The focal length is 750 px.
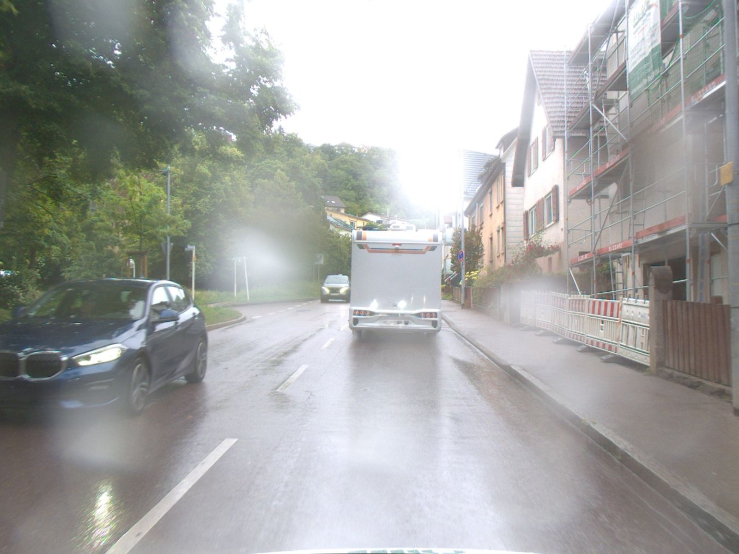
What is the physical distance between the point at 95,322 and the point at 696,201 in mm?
12705

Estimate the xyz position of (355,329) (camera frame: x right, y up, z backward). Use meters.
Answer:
(-0.32, -1.18, -17.61)

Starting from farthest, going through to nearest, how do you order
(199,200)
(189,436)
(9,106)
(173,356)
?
(199,200), (9,106), (173,356), (189,436)

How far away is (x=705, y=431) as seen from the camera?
6937mm

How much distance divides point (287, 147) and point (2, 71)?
16.8 feet

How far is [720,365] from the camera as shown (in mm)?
9053

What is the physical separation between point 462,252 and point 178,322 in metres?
29.2

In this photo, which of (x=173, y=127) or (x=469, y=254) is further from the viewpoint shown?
(x=469, y=254)

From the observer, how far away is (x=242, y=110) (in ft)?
45.1

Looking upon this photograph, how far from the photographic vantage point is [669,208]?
17.3 metres

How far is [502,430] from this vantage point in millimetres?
7643

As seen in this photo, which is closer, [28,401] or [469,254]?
[28,401]

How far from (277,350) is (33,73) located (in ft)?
21.7

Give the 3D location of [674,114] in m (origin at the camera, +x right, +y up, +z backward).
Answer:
(5.93, 3.01, -14.50)

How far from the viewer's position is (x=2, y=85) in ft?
37.3

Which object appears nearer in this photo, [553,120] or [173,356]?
[173,356]

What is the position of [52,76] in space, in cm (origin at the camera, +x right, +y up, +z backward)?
(-592, 356, -1388)

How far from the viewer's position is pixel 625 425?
23.9ft

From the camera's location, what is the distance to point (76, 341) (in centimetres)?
788

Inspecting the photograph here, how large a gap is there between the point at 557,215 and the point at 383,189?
40.1 ft

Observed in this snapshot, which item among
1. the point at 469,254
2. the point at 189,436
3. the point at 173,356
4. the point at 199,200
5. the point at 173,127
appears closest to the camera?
the point at 189,436

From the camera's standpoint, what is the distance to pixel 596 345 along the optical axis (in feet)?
48.9

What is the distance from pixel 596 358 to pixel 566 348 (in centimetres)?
229
